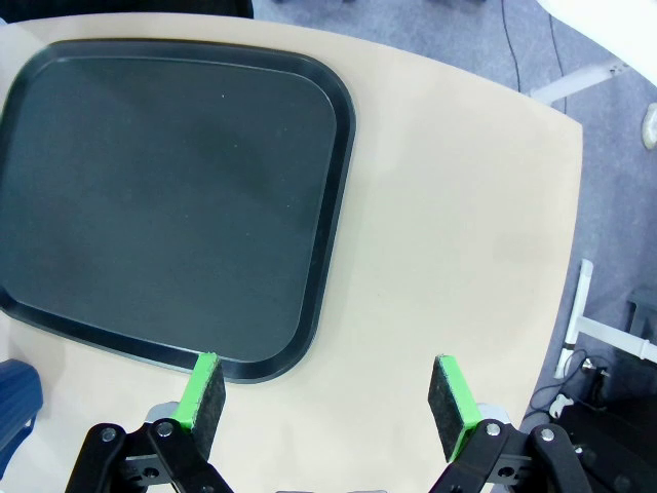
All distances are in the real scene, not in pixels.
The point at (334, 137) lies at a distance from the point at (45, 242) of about 11 inches.
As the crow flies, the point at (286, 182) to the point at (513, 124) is 9 inches.
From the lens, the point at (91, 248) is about 11 inches away.
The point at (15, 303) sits 11 inches from the camera.
